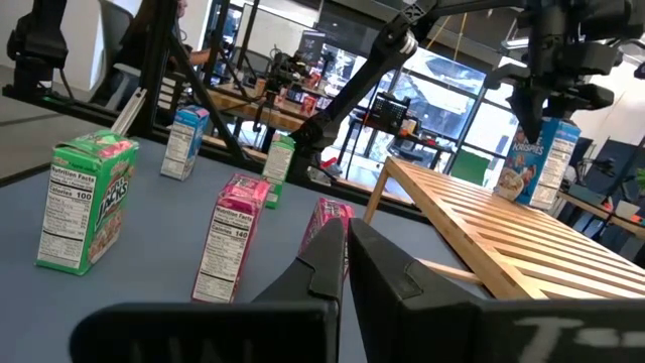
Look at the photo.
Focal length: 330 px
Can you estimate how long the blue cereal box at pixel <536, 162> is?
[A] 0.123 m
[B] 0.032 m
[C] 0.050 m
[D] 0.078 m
[A] 0.123 m
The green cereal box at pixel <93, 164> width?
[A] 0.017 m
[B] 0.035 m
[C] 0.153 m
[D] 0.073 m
[D] 0.073 m
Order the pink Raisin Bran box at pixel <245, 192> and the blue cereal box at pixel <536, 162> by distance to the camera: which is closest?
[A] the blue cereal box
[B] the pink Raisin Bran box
[B] the pink Raisin Bran box
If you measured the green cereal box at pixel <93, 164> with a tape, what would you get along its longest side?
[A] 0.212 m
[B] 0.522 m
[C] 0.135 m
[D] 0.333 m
[C] 0.135 m
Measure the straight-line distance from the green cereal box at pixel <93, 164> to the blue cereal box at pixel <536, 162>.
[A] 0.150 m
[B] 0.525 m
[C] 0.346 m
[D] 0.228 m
[B] 0.525 m
